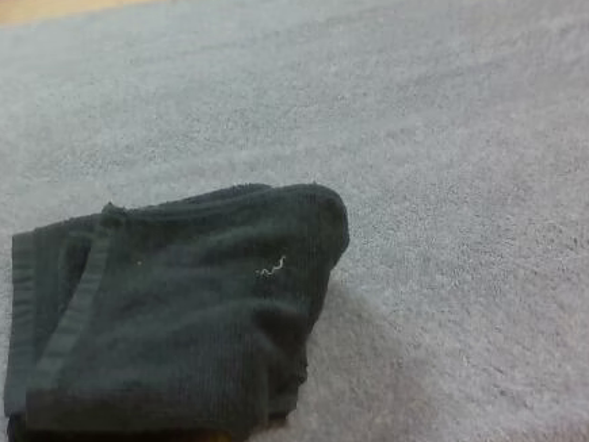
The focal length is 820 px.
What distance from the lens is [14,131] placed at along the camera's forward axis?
1.932ft

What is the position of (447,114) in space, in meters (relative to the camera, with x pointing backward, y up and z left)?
(-0.548, 0.070, -0.100)

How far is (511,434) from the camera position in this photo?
39.2 centimetres

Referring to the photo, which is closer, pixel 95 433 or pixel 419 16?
pixel 95 433

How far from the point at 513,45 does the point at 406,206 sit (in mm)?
164

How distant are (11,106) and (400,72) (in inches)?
11.20

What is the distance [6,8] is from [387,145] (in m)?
0.394

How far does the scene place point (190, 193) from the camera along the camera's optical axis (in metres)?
0.530

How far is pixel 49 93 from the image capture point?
24.14 inches

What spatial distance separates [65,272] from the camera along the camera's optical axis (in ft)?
1.523

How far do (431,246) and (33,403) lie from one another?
0.232m

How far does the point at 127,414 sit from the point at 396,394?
133 millimetres

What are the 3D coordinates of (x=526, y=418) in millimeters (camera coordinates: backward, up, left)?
(-397, -94, -110)

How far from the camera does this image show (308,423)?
407 millimetres

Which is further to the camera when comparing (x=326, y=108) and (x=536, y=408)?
(x=326, y=108)

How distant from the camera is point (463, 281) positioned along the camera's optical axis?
0.456 m

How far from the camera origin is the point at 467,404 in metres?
0.405

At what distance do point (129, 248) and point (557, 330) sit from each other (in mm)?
231

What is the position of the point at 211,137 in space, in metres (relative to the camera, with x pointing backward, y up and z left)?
(-0.561, 0.057, 0.056)

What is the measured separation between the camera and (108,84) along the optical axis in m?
0.613

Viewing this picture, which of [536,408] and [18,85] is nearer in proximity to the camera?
[536,408]
